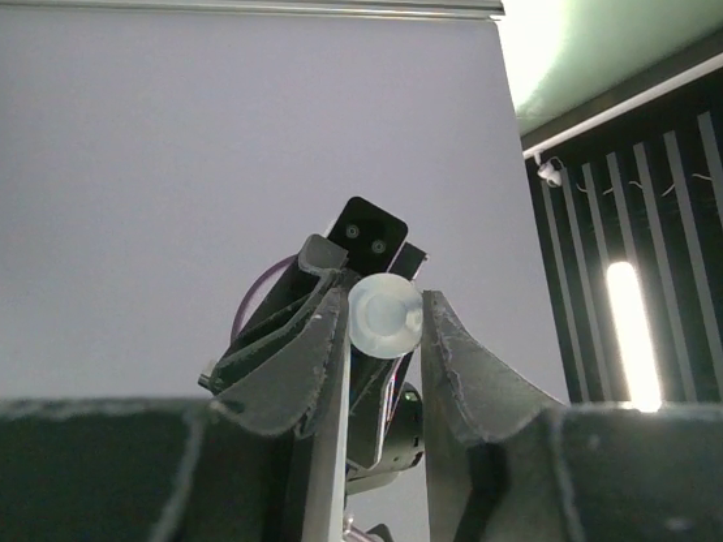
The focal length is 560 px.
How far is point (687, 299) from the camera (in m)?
2.021
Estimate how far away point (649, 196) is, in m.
2.096
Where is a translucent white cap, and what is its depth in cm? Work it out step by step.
Location: (386, 300)
Edges: (384, 274), (384, 358)
Size in the image = 358 - 274 = 84 px
Actual size ≈ 2.1 cm
Distance = focal length * actual size / size in the image = 560 * 2.1 / 84 = 14.0 cm
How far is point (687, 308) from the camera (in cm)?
202.0
